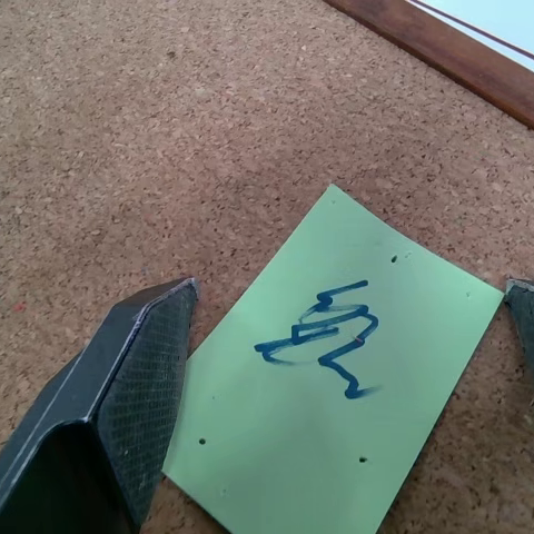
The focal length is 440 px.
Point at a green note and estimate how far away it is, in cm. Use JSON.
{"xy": [319, 386], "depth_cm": 9.6}
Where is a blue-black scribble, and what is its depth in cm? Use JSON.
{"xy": [304, 333], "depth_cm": 10.2}
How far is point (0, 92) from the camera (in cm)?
14.4
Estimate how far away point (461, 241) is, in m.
0.112
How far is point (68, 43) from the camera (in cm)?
15.4
